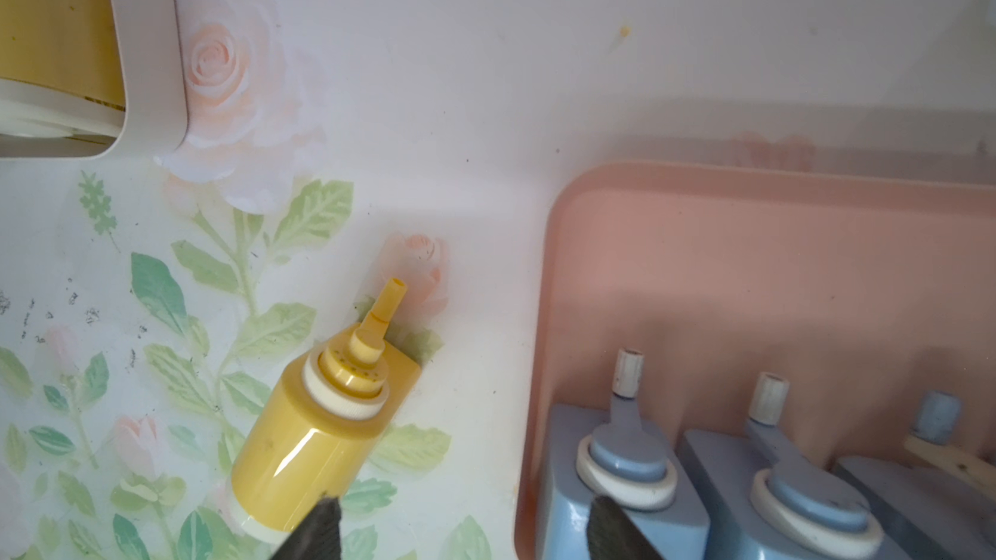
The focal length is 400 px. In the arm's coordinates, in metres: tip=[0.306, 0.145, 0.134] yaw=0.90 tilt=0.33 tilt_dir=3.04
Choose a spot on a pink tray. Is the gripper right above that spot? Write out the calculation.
Pink tray: pixel (870, 288)
Where the gripper would land: (507, 342)
Gap right in the picture ≈ 0.161 m
Gap up in the picture ≈ 0.036 m
Picture right, in the arm's axes = (cos(yaw), sin(yaw)) = (cos(0.90), sin(0.90)) = (0.622, 0.783)
Picture up, in the arm's axes = (-sin(yaw), cos(yaw)) = (-0.783, 0.622)
Move = gap right × picture right + gap up × picture up = 0.161 × (0.622, 0.783) + 0.036 × (-0.783, 0.622) = (0.072, 0.148) m
Goal = tip + move = (0.306, 0.145) + (0.072, 0.148) = (0.378, 0.293) m
Length of the move = √(0.072² + 0.148²) = 0.165 m
Lined up (within 0.02 m)? 0.165 ≥ 0.02, so no
